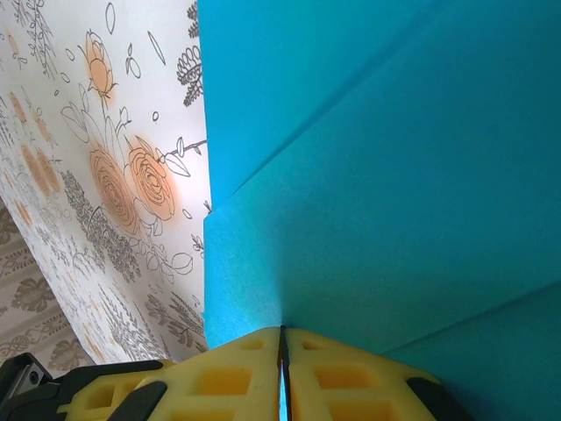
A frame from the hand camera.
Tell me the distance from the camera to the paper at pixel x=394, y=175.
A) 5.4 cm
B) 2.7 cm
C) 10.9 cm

A)

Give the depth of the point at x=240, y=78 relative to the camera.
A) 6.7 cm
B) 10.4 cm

A)

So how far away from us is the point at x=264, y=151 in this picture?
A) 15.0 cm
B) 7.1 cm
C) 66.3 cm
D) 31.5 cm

B)

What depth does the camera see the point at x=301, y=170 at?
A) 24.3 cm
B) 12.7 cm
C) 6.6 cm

C)

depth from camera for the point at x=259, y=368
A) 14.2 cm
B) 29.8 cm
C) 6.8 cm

C)

